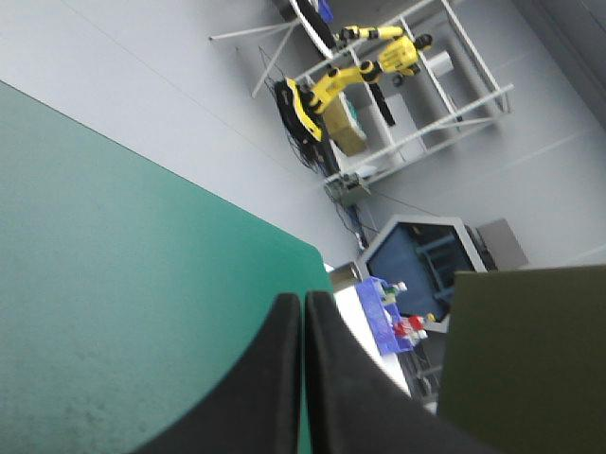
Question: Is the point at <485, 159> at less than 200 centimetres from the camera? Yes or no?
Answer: no

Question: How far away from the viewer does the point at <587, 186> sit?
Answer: The depth is 386 centimetres.

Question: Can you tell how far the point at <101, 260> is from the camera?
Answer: Close to 49 centimetres.

